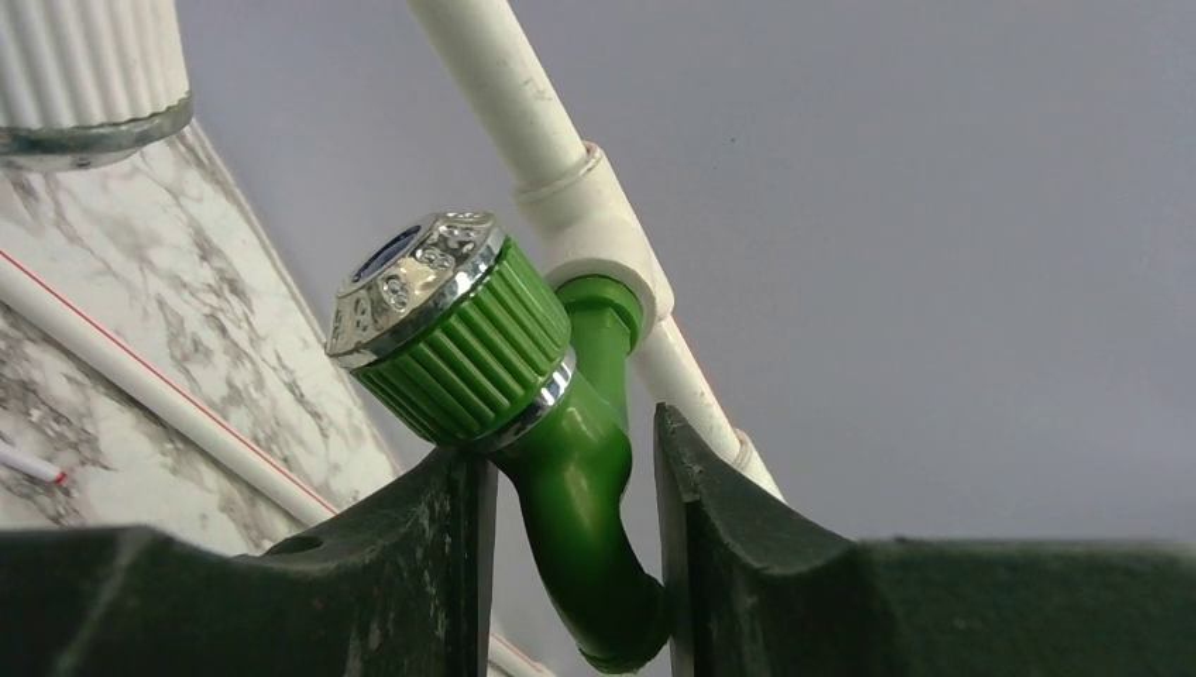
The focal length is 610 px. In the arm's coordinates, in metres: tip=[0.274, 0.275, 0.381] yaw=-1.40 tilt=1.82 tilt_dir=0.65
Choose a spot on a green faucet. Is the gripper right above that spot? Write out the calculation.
Green faucet: at (487, 356)
Spot straight below the gripper: (580, 419)
Offset right in the picture ≈ -0.035 m
Offset up in the picture ≈ -0.042 m (measured in the arm's xy plane; from this camera angle, the point appears above the landing spot)
Picture right, in the arm's axes = (cos(yaw), sin(yaw)) = (cos(-1.40), sin(-1.40)) = (0.170, -0.985)
Picture up, in the arm's axes = (-sin(yaw), cos(yaw)) = (0.985, 0.170)
Move = offset right * picture right + offset up * picture up = -0.035 * (0.170, -0.985) + (-0.042) * (0.985, 0.170) = (-0.047, 0.027) m
New position = tip + move = (0.274, 0.275) + (-0.047, 0.027) = (0.227, 0.302) m
Length of the move = sqrt((-0.047)^2 + 0.027^2) = 0.054 m
Lined up (within 0.02 m)? 0.054 >= 0.02, so no
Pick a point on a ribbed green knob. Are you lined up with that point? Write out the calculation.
Ribbed green knob: at (450, 320)
Spot straight below the gripper: (580, 419)
Offset right in the picture ≈ -0.043 m
Offset up in the picture ≈ -0.043 m (measured in the arm's xy plane; from this camera angle, the point appears above the landing spot)
Picture right, in the arm's axes = (cos(yaw), sin(yaw)) = (cos(-1.40), sin(-1.40)) = (0.170, -0.985)
Picture up, in the arm's axes = (-sin(yaw), cos(yaw)) = (0.985, 0.170)
Move = offset right * picture right + offset up * picture up = -0.043 * (0.170, -0.985) + (-0.043) * (0.985, 0.170) = (-0.050, 0.035) m
New position = tip + move = (0.274, 0.275) + (-0.050, 0.035) = (0.224, 0.310) m
Length of the move = sqrt((-0.050)^2 + 0.035^2) = 0.061 m
Lined up (within 0.02 m)? 0.061 >= 0.02, so no
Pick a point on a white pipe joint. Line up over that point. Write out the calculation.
White pipe joint: at (578, 212)
Spot straight below the gripper: (580, 419)
Offset right in the picture ≈ -0.039 m
Offset up in the picture ≈ 0.052 m
Picture right, in the arm's axes = (cos(yaw), sin(yaw)) = (cos(-1.40), sin(-1.40)) = (0.170, -0.985)
Picture up, in the arm's axes = (-sin(yaw), cos(yaw)) = (0.985, 0.170)
Move = offset right * picture right + offset up * picture up = -0.039 * (0.170, -0.985) + 0.052 * (0.985, 0.170) = (0.045, 0.047) m
New position = tip + move = (0.274, 0.275) + (0.045, 0.047) = (0.319, 0.322) m
Length of the move = sqrt(0.045^2 + 0.047^2) = 0.065 m
Lined up before moving (within 0.02 m)? 0.065 >= 0.02, so no
